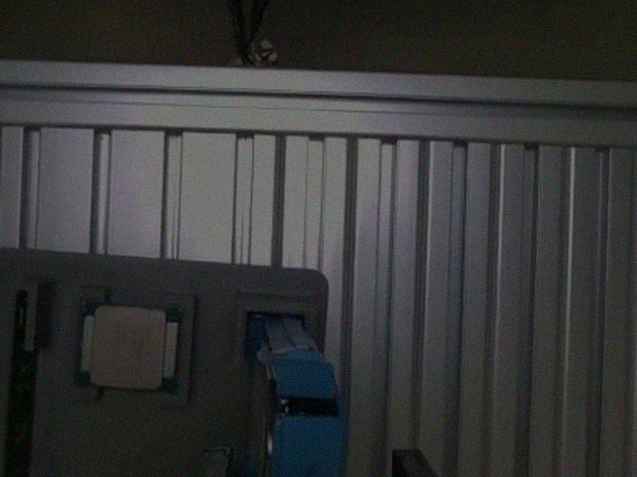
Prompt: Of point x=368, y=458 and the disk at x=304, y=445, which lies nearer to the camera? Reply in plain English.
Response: The disk at x=304, y=445 is the nearer one.

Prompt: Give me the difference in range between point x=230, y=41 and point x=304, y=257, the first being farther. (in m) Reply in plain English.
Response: Around 0.801 m deeper.

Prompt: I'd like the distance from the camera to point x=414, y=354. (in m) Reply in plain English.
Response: The depth is 0.337 m.

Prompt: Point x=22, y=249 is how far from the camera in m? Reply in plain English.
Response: Somewhere near 0.312 m.

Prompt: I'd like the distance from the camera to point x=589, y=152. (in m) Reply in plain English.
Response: Somewhere near 0.349 m.

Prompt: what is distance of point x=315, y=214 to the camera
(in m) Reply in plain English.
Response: 0.332 m from the camera.

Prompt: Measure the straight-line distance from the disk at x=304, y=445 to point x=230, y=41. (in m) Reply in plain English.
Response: Looks like 1.069 m.

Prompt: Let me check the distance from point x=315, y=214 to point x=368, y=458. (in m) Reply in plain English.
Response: Somewhere around 0.137 m.

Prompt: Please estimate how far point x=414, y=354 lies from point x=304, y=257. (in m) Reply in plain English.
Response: Best guess: 0.081 m.

